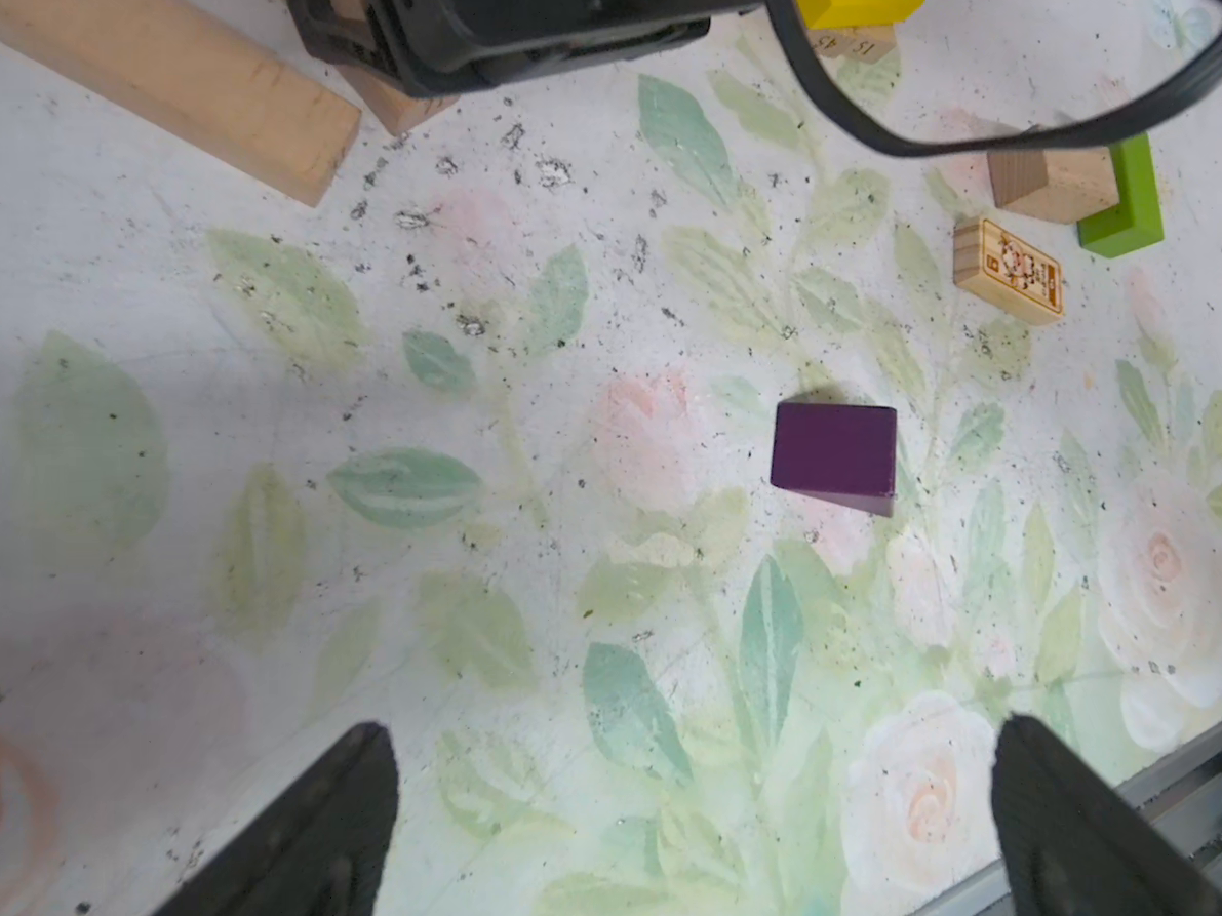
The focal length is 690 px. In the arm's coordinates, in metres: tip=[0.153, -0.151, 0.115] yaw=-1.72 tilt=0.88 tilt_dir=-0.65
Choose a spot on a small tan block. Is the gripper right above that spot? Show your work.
Small tan block: at (1046, 184)
Where the gripper would land: (487, 679)
Offset right in the image ≈ 0.235 m
Offset up in the image ≈ 0.190 m
Image right, in the arm's axes = (cos(yaw), sin(yaw)) = (cos(-1.72), sin(-1.72)) = (-0.149, -0.989)
Image up, in the arm's axes = (-sin(yaw), cos(yaw)) = (0.989, -0.149)
Move = offset right × image right + offset up × image up = 0.235 × (-0.149, -0.989) + 0.190 × (0.989, -0.149) = (0.153, -0.261) m
Goal = tip + move = (0.153, -0.151) + (0.153, -0.261) = (0.306, -0.412) m
Distance to move = √(0.153² + (-0.261)²) = 0.303 m
Lined up (within 0.02 m)? 0.303 ≥ 0.02, so no
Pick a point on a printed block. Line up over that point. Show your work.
Printed block: at (1008, 273)
Where the gripper would land: (487, 679)
Offset right in the image ≈ 0.217 m
Offset up in the image ≈ 0.149 m
Image right, in the arm's axes = (cos(yaw), sin(yaw)) = (cos(-1.72), sin(-1.72)) = (-0.149, -0.989)
Image up, in the arm's axes = (-sin(yaw), cos(yaw)) = (0.989, -0.149)
Move = offset right × image right + offset up × image up = 0.217 × (-0.149, -0.989) + 0.149 × (0.989, -0.149) = (0.115, -0.237) m
Goal = tip + move = (0.153, -0.151) + (0.115, -0.237) = (0.268, -0.388) m
Distance to move = √(0.115² + (-0.237)²) = 0.263 m
Lined up before moving (within 0.02 m)? 0.263 ≥ 0.02, so no
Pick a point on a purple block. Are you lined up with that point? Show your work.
Purple block: at (833, 461)
Where the gripper would land: (487, 679)
Offset right in the image ≈ 0.108 m
Offset up in the image ≈ 0.061 m
Image right, in the arm's axes = (cos(yaw), sin(yaw)) = (cos(-1.72), sin(-1.72)) = (-0.149, -0.989)
Image up, in the arm's axes = (-sin(yaw), cos(yaw)) = (0.989, -0.149)
Move = offset right × image right + offset up × image up = 0.108 × (-0.149, -0.989) + 0.061 × (0.989, -0.149) = (0.044, -0.116) m
Goal = tip + move = (0.153, -0.151) + (0.044, -0.116) = (0.197, -0.267) m
Distance to move = √(0.044² + (-0.116)²) = 0.124 m
Lined up (within 0.02 m)? 0.124 ≥ 0.02, so no
